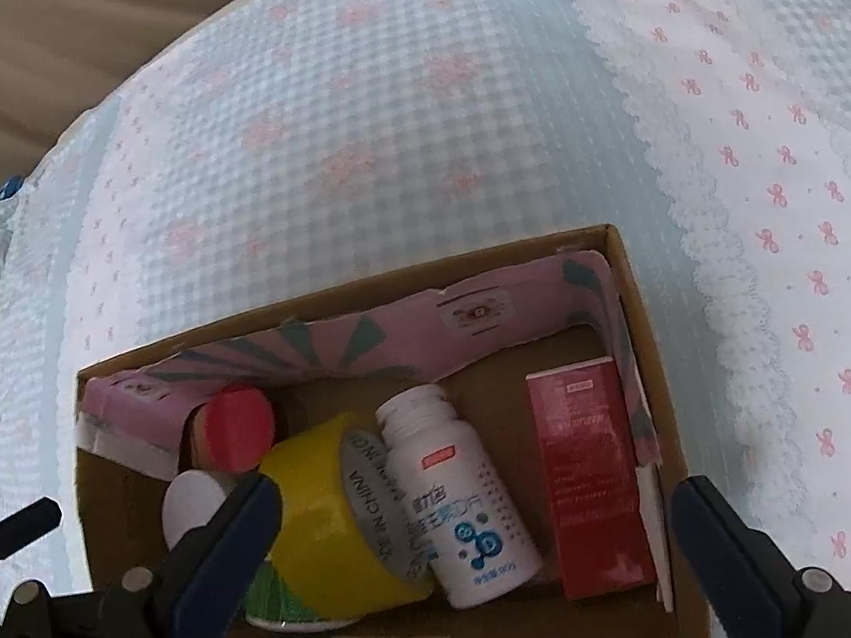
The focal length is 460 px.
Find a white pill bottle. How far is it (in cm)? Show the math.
Location: (457, 499)
Edge pixels: (409, 516), (496, 470)
Size in the image = sqrt((496 - 409)^2 + (516 - 470)^2) = 98 px
Actual size ≈ 4.5 cm
Distance from the camera = focal length * actual size / size in the image = 460 * 4.5 / 98 = 21.1 cm
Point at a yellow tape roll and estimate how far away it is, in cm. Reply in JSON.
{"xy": [329, 529], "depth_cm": 16.0}
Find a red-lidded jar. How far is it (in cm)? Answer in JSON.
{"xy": [239, 427], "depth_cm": 23.1}
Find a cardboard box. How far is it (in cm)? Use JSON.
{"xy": [663, 410], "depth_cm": 13.3}
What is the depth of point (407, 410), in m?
0.217
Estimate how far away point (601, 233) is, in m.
0.151
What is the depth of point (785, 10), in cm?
24.5
